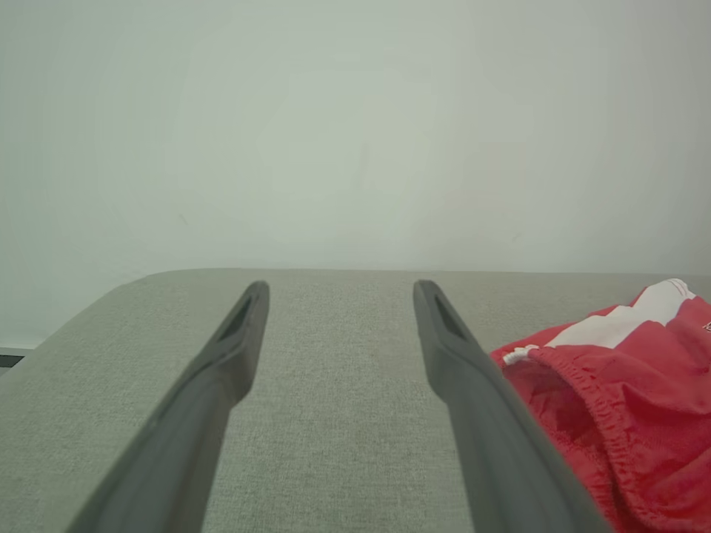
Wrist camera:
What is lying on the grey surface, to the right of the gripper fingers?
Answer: A red and white garment
Guess how far the spot at (x=464, y=377) is from the lens. [millimeters] Digits only.
Answer: 82
which is nearer, the spot at (x=215, y=389) or the garment at (x=676, y=399)
Answer: spot at (x=215, y=389)
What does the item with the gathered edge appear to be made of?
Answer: Woven fabric
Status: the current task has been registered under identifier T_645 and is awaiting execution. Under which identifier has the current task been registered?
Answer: T_645
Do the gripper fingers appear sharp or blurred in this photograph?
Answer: Somewhat blurred
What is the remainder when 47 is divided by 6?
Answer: Five
